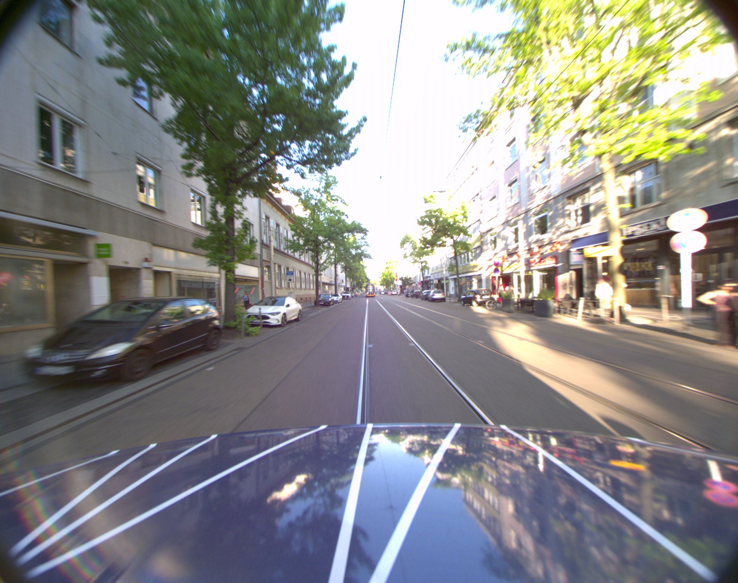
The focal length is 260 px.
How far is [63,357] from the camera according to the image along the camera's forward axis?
450 centimetres

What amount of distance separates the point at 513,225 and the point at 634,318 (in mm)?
15203

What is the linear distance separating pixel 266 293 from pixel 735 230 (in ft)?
92.5

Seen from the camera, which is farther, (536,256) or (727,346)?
(536,256)

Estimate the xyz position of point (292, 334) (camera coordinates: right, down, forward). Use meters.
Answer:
(-3.24, 1.68, 10.76)

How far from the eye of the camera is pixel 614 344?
7.09m

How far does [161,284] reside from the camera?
12.5 m

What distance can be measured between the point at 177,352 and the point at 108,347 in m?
1.47

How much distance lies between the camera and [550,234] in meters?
19.0

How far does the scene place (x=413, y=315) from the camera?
53.2ft

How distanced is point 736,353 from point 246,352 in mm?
12191

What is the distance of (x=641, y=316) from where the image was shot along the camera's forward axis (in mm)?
11293

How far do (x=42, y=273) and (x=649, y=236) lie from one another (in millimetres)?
22325

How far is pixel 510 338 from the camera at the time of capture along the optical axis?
27.6 feet

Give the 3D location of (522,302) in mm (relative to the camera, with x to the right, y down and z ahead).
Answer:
(8953, 454, 15305)

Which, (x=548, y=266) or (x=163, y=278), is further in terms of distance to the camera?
(x=548, y=266)

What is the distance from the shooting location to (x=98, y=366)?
15.3 feet

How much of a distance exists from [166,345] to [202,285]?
12876mm

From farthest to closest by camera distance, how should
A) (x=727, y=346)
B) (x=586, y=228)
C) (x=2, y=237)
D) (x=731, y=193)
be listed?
(x=586, y=228)
(x=731, y=193)
(x=2, y=237)
(x=727, y=346)

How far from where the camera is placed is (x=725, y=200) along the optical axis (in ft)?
31.8

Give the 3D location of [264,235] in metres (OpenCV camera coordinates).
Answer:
(-9.83, -5.43, 23.96)

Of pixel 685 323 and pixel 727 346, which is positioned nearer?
pixel 727 346

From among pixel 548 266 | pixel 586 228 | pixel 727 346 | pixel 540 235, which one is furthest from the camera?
pixel 540 235
